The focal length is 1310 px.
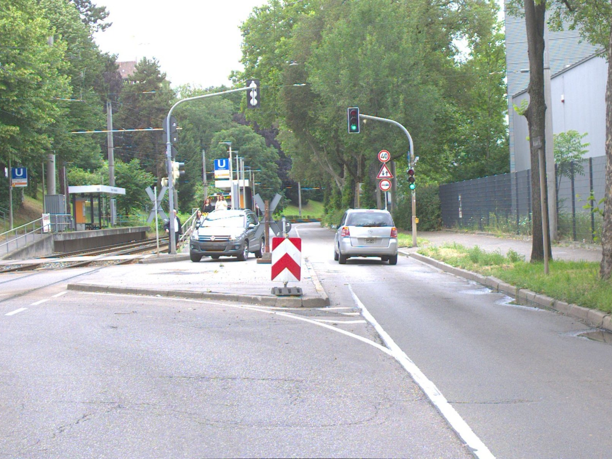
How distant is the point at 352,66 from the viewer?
221 ft

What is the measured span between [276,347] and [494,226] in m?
45.8

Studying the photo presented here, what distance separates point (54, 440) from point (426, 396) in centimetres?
348

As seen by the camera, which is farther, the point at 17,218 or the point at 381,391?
the point at 17,218

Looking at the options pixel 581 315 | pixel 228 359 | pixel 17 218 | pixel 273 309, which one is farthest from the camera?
pixel 17 218

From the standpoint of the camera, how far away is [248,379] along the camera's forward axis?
39.7ft

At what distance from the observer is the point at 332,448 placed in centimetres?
855

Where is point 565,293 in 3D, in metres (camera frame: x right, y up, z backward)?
(4.22, -1.04, -21.38)

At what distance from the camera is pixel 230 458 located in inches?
320

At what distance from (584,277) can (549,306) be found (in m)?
1.72

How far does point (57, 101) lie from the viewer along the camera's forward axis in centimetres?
5991

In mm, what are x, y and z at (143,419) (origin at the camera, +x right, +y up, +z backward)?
(-1178, -1370, -9498)

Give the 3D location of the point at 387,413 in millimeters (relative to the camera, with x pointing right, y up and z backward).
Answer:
(626, -1404, -10065)

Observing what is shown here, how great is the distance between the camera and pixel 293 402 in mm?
10540

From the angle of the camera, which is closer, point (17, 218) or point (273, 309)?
point (273, 309)

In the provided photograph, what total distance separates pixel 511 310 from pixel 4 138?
41664 millimetres

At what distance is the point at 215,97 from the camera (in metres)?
45.7

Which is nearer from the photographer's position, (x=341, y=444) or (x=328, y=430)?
(x=341, y=444)

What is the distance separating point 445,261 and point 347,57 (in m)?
31.3

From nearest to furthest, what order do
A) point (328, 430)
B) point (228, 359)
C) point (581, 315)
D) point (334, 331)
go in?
point (328, 430)
point (228, 359)
point (334, 331)
point (581, 315)

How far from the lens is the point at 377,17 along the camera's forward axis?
67488mm

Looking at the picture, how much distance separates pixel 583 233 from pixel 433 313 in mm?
21598

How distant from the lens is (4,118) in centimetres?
5842
